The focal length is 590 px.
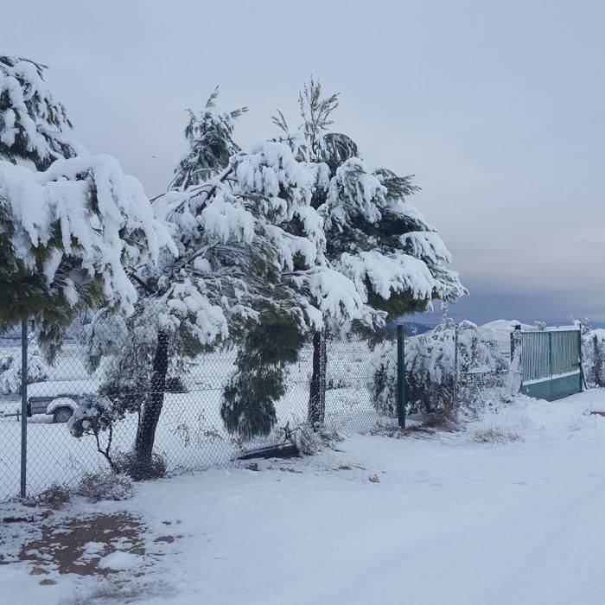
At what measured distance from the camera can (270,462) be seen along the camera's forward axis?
23.5ft

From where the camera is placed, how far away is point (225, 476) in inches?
250

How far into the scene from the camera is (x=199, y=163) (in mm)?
7867

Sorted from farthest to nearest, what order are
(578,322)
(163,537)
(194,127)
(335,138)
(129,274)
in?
(578,322)
(335,138)
(194,127)
(129,274)
(163,537)

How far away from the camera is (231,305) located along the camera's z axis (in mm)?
6230

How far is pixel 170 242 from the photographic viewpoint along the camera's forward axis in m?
4.18

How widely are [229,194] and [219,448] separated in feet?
11.4

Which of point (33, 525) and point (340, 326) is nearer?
point (33, 525)

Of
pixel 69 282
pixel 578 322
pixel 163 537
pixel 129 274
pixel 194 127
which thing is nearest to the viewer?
pixel 69 282

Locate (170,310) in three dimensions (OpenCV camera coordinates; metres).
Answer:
(-1.30, 0.08, 5.80)

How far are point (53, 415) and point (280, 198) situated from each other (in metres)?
7.25

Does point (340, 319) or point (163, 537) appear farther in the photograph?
point (340, 319)

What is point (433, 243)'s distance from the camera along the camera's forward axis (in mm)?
9812

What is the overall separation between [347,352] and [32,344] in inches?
182

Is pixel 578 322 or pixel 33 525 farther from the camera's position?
pixel 578 322

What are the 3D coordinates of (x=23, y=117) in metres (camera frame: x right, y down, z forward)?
(-2.62, -1.73, 5.51)

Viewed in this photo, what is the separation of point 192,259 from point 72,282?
2604mm

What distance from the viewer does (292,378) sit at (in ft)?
28.8

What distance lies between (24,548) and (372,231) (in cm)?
708

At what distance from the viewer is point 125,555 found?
4156 millimetres

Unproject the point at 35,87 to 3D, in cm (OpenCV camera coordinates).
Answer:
(-268, -215, 587)

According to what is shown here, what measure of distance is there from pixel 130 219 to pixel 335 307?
3380 millimetres

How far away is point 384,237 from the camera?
9.88 meters
